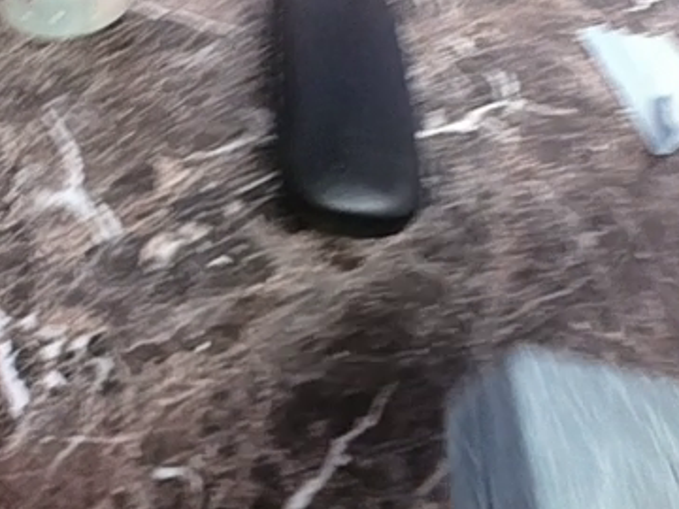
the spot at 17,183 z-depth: 0.229 m
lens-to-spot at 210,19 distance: 0.308 m
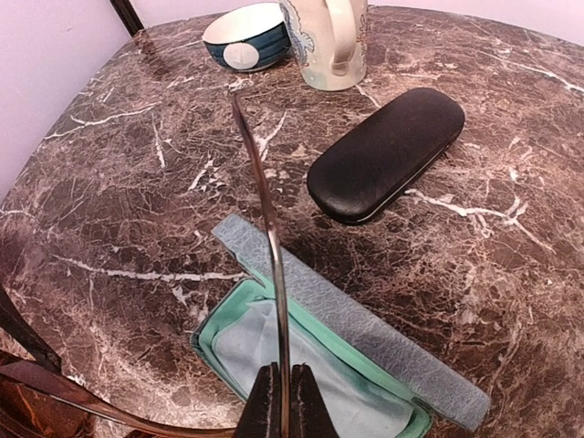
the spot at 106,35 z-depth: 0.575 m
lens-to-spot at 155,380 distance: 0.209 m
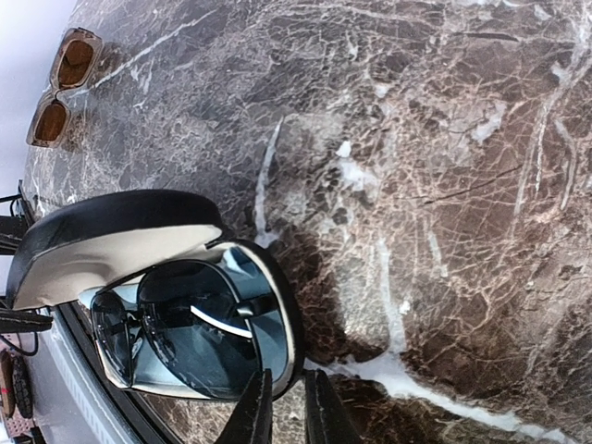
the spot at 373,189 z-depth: 0.099 m
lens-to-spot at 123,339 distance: 0.126 m
